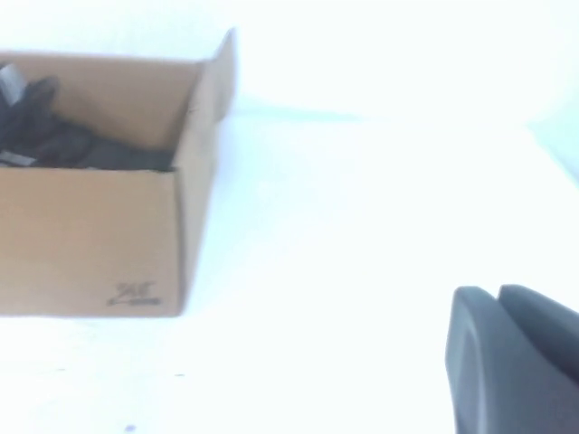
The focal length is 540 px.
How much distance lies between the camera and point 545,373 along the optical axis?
70 mm

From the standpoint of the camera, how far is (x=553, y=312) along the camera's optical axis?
0.097 metres

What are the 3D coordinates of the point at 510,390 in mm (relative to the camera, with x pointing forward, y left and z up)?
(62, -26, -19)

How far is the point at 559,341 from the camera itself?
0.291 feet

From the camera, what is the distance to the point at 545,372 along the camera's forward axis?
70 mm

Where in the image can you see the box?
[91,239]

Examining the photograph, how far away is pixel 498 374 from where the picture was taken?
0.068 m

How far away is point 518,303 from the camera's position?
103 millimetres

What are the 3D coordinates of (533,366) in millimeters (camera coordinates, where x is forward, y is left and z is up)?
(73, -33, -19)

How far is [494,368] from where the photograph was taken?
7.1cm

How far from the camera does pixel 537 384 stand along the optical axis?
64 millimetres
